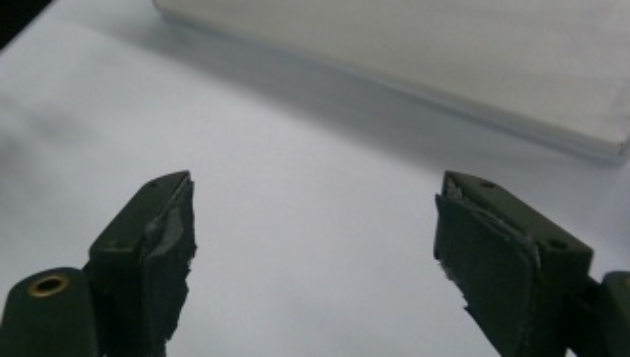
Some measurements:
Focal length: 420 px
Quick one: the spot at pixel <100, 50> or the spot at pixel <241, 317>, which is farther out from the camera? It would be the spot at pixel <100, 50>.
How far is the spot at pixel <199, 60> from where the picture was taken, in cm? Depth: 34.8cm.
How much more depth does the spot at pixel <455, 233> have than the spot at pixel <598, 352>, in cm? 2.8cm farther.
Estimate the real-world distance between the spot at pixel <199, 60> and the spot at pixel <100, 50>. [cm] About 12.8cm apart.
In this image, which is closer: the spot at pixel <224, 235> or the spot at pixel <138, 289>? The spot at pixel <138, 289> is closest.
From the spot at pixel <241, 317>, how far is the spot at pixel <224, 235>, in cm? Around 5.3cm, point to point.
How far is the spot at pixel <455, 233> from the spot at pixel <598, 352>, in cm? Approximately 3.4cm.
